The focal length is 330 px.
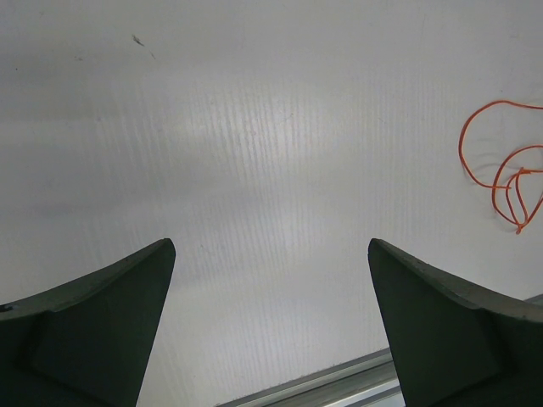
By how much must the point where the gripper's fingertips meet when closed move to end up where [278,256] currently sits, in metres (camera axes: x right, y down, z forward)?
(0.006, 0.019, 0.104)

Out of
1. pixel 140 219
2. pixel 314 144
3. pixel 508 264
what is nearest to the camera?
pixel 140 219

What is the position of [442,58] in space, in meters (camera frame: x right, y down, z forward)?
(0.133, -0.119, 0.260)

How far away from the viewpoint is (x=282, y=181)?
0.788 feet

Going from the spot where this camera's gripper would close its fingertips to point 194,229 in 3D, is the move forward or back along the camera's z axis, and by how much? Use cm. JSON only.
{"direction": "forward", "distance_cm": 7.9}

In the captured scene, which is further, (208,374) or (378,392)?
(378,392)

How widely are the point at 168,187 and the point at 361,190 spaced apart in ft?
0.478

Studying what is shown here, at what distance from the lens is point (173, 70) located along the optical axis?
0.660 ft

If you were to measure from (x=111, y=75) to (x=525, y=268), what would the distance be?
16.74 inches

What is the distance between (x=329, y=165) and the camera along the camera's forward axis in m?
0.250

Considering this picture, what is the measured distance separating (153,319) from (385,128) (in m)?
0.214

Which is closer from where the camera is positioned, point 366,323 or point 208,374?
point 208,374

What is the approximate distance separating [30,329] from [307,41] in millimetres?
221

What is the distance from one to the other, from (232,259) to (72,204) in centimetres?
10.9

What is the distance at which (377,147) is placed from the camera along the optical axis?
26.0cm

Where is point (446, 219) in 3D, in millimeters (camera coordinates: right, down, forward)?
(157, 9, 301)

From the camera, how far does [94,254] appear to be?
0.211m

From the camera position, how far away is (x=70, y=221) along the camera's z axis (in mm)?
202

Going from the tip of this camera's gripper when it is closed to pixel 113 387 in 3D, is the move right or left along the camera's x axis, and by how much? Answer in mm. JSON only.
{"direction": "left", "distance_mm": 45}

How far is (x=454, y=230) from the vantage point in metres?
0.307

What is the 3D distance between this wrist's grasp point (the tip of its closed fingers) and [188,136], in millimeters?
104

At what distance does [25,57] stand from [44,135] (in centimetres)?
4.1

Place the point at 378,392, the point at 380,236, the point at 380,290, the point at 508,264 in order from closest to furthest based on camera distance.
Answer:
the point at 380,290
the point at 380,236
the point at 378,392
the point at 508,264

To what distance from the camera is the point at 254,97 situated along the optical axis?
0.220 meters

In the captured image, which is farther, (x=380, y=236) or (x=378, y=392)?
(x=378, y=392)

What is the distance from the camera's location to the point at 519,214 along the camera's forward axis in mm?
332

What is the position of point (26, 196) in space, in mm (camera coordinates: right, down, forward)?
(-144, -7, 192)
